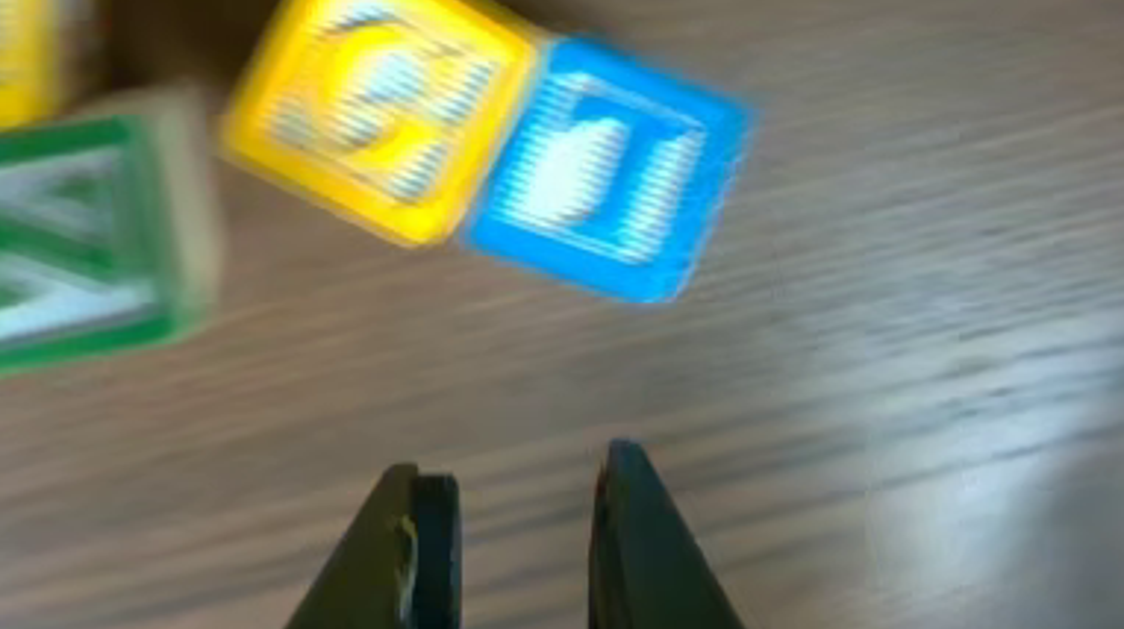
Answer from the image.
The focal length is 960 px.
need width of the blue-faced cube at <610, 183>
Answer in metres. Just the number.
0.030
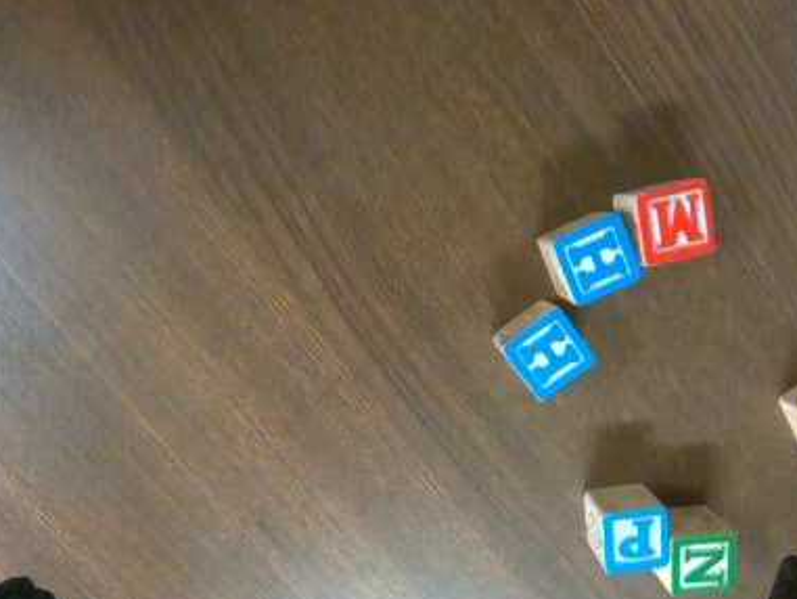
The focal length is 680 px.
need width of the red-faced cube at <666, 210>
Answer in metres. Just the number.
0.033
